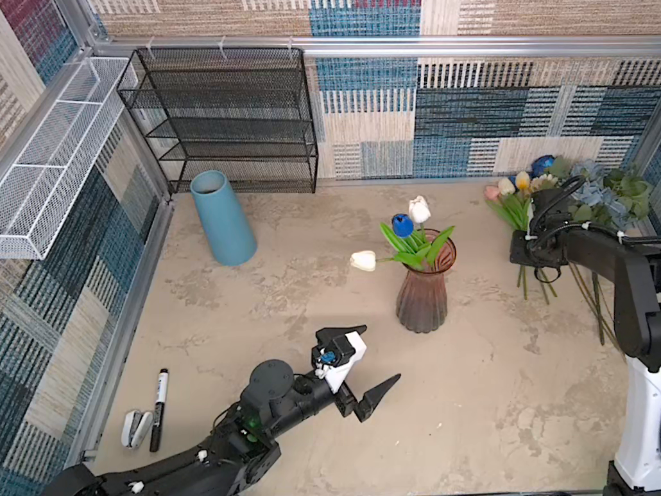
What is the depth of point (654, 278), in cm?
63.0
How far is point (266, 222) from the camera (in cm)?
116.1
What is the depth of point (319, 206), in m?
1.188
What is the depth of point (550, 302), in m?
1.017
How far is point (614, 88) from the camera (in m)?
1.101
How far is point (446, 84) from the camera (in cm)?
108.2
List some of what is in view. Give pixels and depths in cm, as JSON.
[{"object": "red glass vase", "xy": [421, 306], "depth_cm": 102.9}, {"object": "black wire shelf rack", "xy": [240, 117], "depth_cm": 112.7}, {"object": "teal ceramic vase", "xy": [233, 242], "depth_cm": 105.0}, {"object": "blue hydrangea bunch", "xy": [602, 194], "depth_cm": 108.3}]
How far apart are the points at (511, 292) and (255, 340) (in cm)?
53.8
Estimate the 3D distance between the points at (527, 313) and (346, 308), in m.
0.376
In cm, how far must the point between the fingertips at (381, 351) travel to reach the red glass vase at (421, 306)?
26.5
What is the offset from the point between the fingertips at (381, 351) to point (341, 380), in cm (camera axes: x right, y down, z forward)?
-5.6, 1.8, -9.2
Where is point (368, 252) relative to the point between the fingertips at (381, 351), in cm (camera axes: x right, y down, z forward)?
-2.1, -15.8, 1.1
